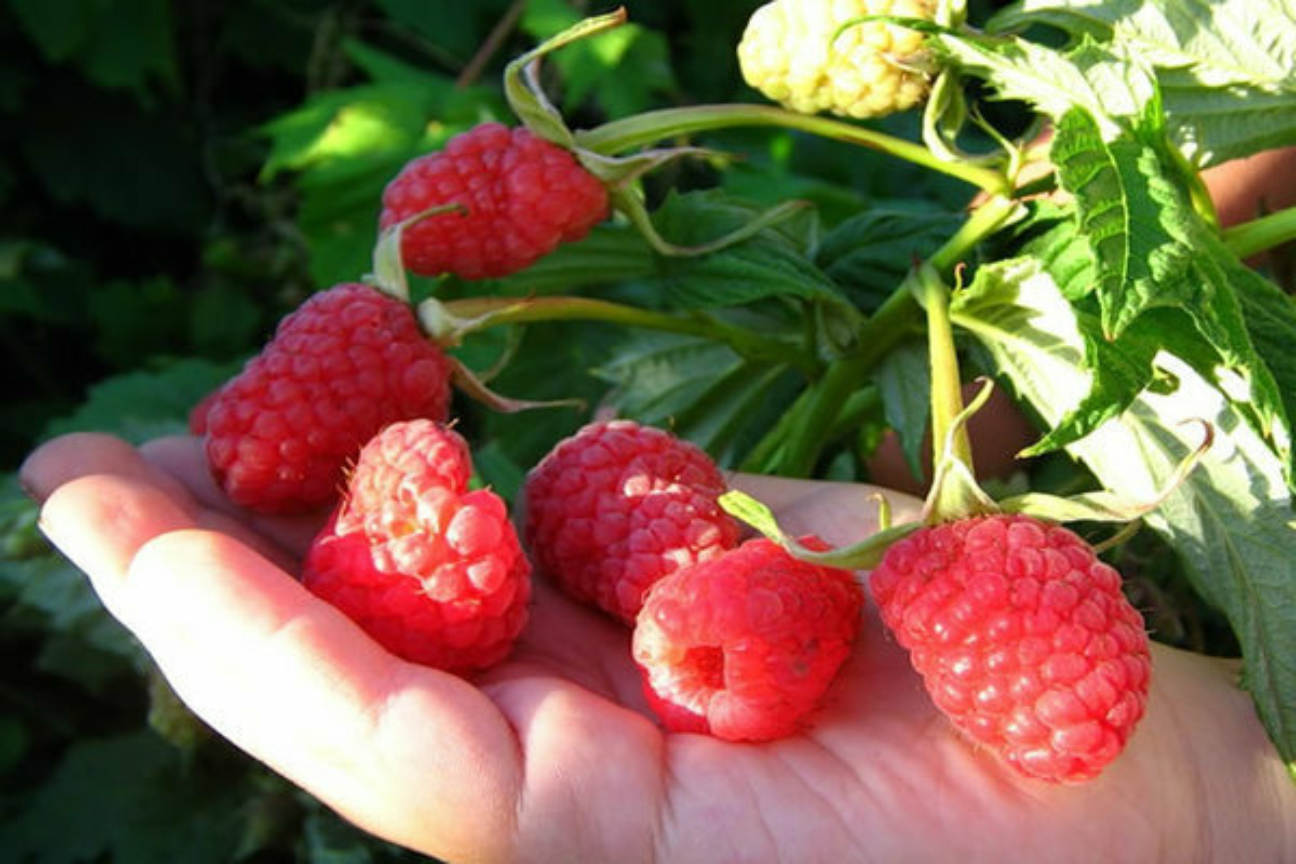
**From this vantage point, how far off is the green stem at (772, 117)?**
0.231 metres

**The green stem at (772, 117), length end to end?**
0.046 metres

**Give me the range from the camera to the ripe red raspberry at (1020, 640).**
0.197 metres

**Roughly how long would you say the raspberry on stem at (320, 398) is?**
0.026 metres

**Width of the ripe red raspberry at (1020, 640) please.**
0.027 metres

**Give me the depth of the raspberry on stem at (320, 398).**
0.225 metres

